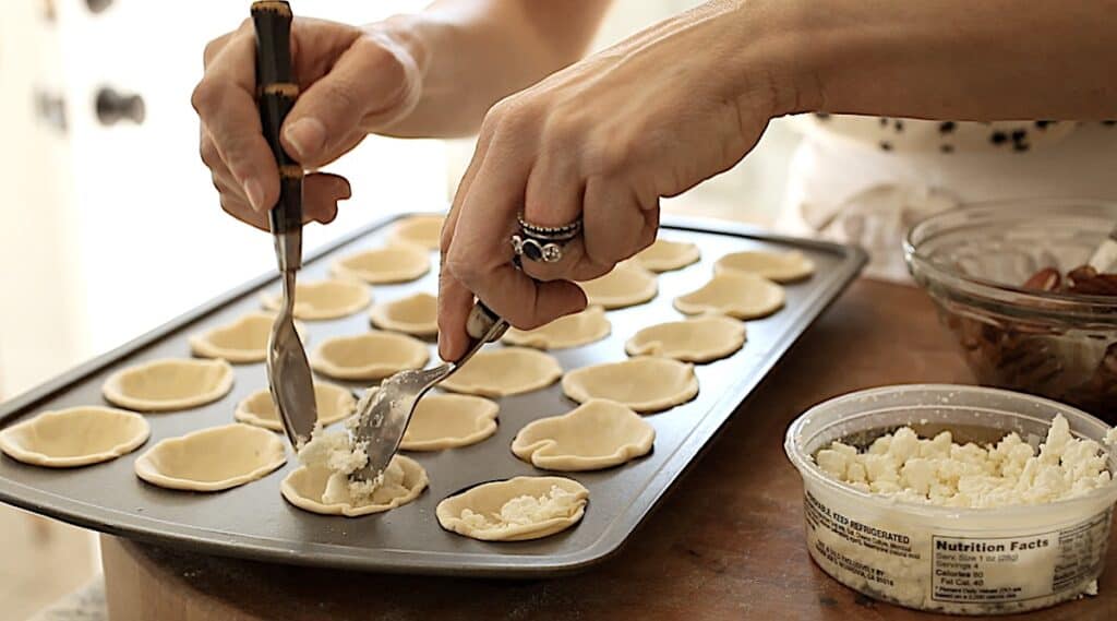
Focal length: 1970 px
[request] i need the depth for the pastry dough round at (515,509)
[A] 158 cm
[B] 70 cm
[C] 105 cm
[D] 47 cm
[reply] B
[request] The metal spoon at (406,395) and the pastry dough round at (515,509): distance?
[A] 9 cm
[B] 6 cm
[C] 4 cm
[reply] B
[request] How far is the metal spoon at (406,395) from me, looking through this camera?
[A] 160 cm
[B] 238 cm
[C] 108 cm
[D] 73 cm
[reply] D
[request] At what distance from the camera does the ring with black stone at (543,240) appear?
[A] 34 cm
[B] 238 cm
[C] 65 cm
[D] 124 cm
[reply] C
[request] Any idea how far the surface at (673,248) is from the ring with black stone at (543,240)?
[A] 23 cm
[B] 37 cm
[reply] B
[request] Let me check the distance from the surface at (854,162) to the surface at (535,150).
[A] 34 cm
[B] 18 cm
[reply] A
